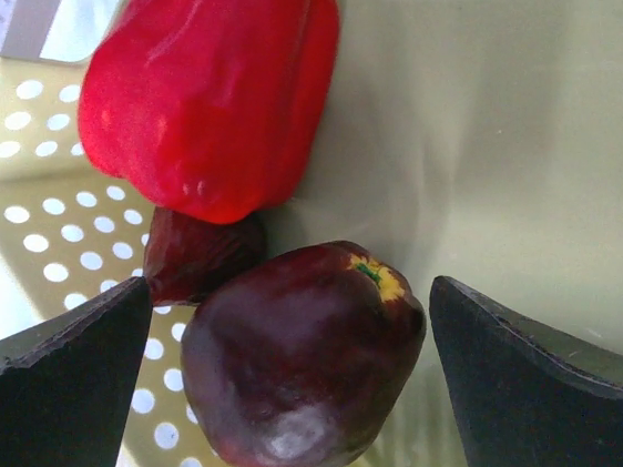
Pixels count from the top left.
If the picture were gradually cropped from its left side, which of the red wrinkled fruit at column 198, row 252 or the dark purple fruit at column 306, row 333 would survive longer?
=> the dark purple fruit
Which appears later when sweeping across the photo from right to left, the dark purple fruit at column 306, row 333 or the red wrinkled fruit at column 198, row 252?
=> the red wrinkled fruit
